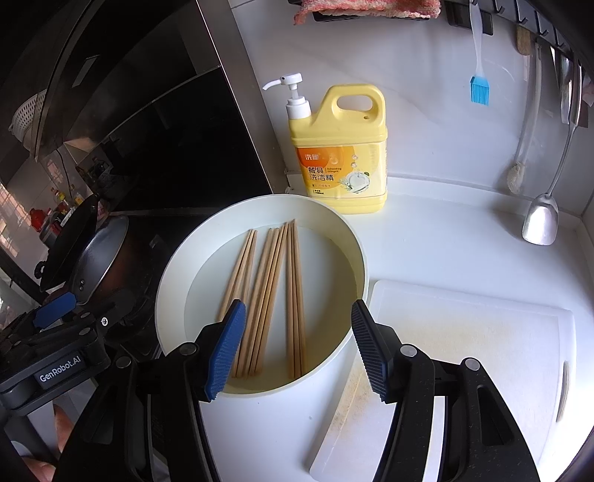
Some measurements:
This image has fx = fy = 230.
depth offset the white countertop near <446, 245> relative to the white cutting board near <464, 352>: 0.108 m.
the white bowl near <175, 282> observed depth: 0.320 m.
Euclidean the spot at <347, 238>–the white countertop near <446, 245>: 0.175 m.
more remote of the yellow detergent jug near <340, 156> and the spot at <245, 234>: The spot at <245, 234>.
real distance the white bowl near <175, 282> to the yellow detergent jug near <340, 156>: 0.312 m.
range to the spot at <347, 238>: 0.288 m.
